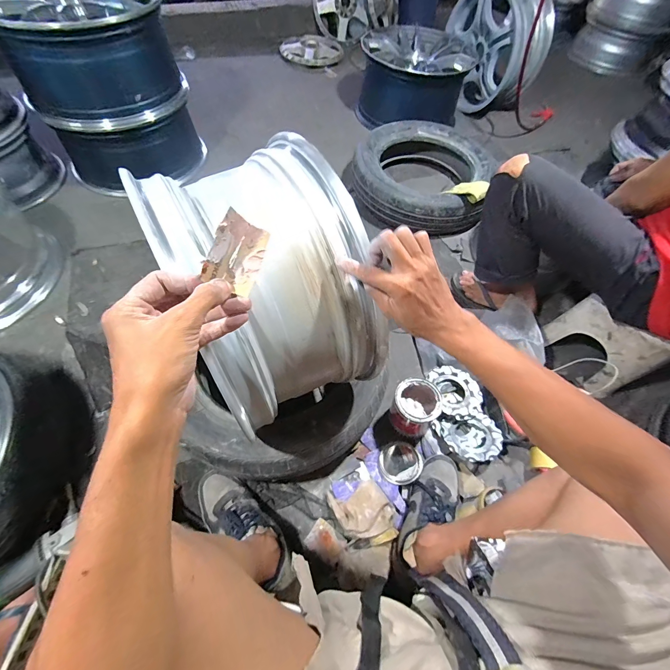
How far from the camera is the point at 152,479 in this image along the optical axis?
0.214 m

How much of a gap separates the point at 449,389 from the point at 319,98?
5.113 ft

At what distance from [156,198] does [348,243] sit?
0.238 metres

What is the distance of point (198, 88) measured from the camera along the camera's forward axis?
1.440m

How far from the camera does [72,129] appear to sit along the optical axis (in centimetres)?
104.8

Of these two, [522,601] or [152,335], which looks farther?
[522,601]

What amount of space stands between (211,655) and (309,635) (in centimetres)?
13.7

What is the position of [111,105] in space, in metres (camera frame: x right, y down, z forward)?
(-0.742, -0.763, 1.061)

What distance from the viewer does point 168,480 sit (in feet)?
0.751

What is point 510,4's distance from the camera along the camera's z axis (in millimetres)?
1251

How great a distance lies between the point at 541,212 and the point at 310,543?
0.827m

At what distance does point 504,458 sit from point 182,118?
1.556 meters

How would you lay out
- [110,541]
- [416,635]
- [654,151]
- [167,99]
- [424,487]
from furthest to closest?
[167,99] → [654,151] → [424,487] → [416,635] → [110,541]

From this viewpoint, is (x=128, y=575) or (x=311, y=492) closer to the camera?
(x=128, y=575)

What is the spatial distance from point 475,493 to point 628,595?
379 mm

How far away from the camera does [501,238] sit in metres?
0.764

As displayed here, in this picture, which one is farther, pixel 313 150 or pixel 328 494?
pixel 328 494

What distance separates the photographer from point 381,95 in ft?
4.484

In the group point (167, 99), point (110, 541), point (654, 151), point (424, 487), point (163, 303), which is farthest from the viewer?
point (167, 99)

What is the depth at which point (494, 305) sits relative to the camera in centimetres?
97.0

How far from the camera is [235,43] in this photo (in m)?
1.776

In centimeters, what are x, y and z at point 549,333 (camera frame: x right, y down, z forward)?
(60.2, -0.5, 89.9)

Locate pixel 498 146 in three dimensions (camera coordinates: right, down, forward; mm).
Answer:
(737, -852, 1446)
